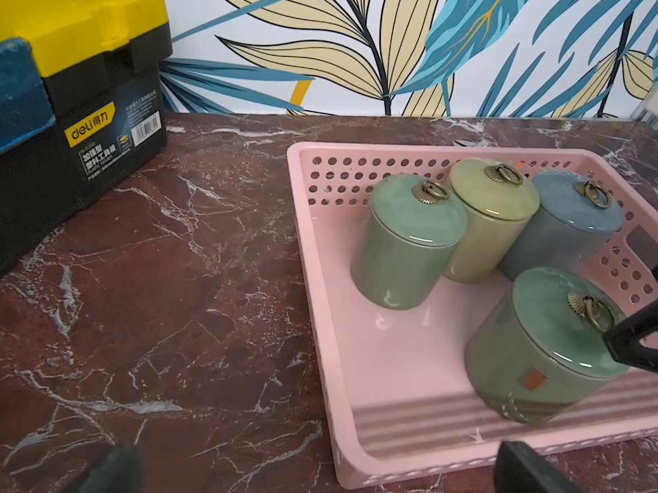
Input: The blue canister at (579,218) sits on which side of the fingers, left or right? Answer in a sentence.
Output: To center on the blue canister at (579,218), the arm must translate right.
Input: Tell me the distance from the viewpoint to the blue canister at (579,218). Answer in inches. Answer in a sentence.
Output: From the look of it, the blue canister at (579,218) is 12.5 inches from the camera.
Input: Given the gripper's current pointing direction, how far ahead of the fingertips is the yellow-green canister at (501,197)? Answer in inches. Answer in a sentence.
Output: Ignoring sideways offset, the yellow-green canister at (501,197) is ahead of the fingertips along the gripper's axis by 9.2 inches.
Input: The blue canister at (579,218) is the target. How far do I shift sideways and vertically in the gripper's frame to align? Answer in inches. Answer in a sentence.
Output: It's 8.8 inches right and 1.4 inches down in the gripper's frame.
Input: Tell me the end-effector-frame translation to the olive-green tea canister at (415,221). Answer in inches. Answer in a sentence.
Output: Move the gripper 2.9 inches right, 0.9 inches down and 7.8 inches forward.
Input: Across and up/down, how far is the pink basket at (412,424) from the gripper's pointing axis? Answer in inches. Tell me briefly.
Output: Go 2.8 inches right and 5.8 inches down.
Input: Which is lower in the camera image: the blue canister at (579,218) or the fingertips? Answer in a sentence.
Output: In the camera image, the fingertips appear lower than the blue canister at (579,218).
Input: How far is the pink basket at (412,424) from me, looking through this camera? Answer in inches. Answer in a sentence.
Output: From the viewpoint of this photo, the pink basket at (412,424) is 10.8 inches away.
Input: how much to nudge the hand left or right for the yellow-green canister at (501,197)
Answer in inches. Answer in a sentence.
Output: The sideways correction needed to align the end effector with the yellow-green canister at (501,197) is 6.1 inches right.
